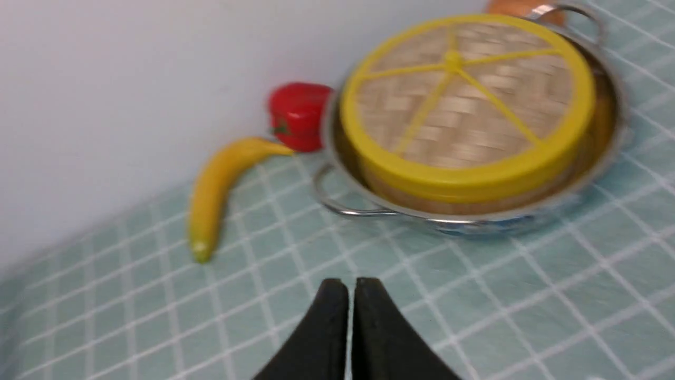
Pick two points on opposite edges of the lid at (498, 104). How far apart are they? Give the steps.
Physical span ~ 20.4 cm
Endpoints: (344, 124), (593, 93)
Span in the image = sqrt((593 - 344)**2 + (124 - 93)**2) = 251 px
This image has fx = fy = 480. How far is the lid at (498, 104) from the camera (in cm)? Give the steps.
Depth = focal length * physical span / span in the image = 480 * 20.4 / 251 = 39.0 cm
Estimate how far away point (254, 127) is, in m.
0.588
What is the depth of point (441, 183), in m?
0.371
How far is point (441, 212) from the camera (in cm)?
40.0
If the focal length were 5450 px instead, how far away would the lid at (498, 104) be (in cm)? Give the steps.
Depth = focal length * physical span / span in the image = 5450 * 20.4 / 251 = 442.9 cm
